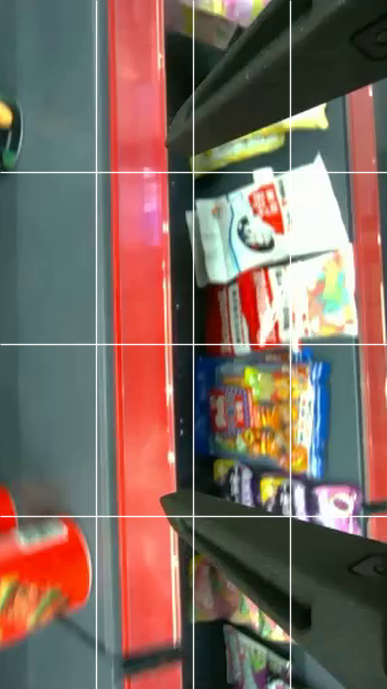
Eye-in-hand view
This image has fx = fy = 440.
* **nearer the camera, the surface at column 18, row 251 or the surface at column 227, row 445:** surface at column 18, row 251
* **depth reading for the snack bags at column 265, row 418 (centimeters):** 65.9
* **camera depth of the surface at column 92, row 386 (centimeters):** 31.3
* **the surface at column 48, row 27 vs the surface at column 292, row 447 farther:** surface at column 292, row 447
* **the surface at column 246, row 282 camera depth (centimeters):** 67.7
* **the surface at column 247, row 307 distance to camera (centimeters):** 67.8
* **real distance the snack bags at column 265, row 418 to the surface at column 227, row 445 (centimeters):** 8.3
